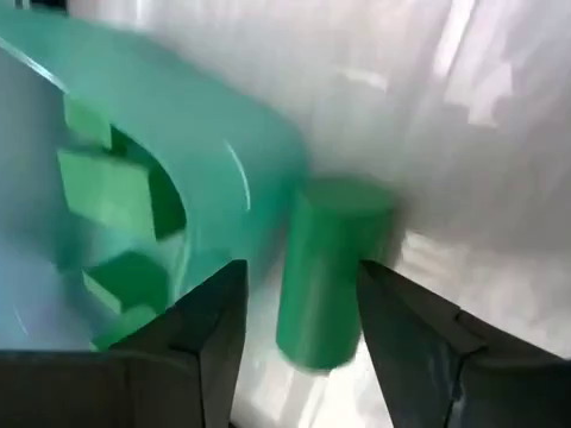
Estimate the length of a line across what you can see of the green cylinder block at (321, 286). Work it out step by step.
Actual size ≈ 6.3 cm
Edge pixels: (298, 366), (354, 179)
Apparent size = sqrt((354 - 298)^2 + (366 - 179)^2) = 195 px
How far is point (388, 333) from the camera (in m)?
0.087
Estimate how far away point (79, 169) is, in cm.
15.8
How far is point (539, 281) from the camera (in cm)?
10.6
